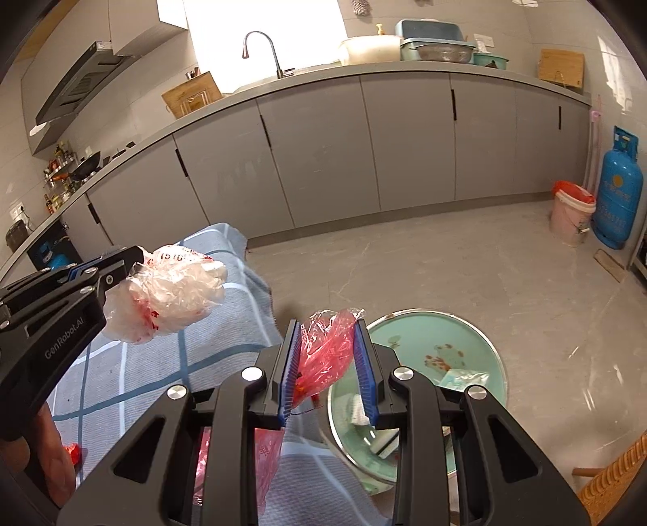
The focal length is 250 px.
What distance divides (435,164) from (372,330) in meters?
1.00

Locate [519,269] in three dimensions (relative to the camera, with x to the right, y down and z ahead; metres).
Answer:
(0.804, 0.015, 0.798)

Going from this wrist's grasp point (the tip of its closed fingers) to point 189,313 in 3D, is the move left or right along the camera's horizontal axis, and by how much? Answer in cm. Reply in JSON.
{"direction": "left", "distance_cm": 8.4}

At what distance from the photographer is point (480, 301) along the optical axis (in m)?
0.75

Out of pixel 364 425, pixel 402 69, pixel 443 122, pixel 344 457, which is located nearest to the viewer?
pixel 344 457

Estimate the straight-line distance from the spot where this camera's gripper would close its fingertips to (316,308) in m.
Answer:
0.79

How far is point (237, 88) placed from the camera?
1.19m

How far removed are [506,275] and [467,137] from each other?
652 mm

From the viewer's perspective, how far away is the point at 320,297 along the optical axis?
946 mm

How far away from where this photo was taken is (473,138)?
91.1cm

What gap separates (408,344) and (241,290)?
0.845 ft

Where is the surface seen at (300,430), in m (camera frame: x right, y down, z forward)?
(-0.020, 0.135, 0.172)

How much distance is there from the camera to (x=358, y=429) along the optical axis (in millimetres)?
314

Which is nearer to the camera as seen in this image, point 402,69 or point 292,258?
point 402,69

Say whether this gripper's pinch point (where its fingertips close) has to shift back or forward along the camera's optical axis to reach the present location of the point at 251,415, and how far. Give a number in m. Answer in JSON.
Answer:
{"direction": "back", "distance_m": 0.068}

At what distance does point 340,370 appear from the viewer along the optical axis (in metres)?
0.12

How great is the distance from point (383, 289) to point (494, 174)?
0.89 meters

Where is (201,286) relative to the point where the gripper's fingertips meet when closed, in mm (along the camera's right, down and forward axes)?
(-78, -24, 14)

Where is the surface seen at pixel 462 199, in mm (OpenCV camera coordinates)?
(720, -348, 1125)

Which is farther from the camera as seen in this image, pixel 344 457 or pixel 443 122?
pixel 443 122

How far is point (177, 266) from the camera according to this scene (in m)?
0.14

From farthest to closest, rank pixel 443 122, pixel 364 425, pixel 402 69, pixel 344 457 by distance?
pixel 443 122 > pixel 402 69 > pixel 364 425 > pixel 344 457

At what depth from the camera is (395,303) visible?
84.4 cm

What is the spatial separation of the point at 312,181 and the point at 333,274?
42.2 centimetres

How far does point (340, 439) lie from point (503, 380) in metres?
0.20

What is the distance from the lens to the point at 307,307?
3.021 feet

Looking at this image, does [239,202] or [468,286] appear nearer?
[468,286]
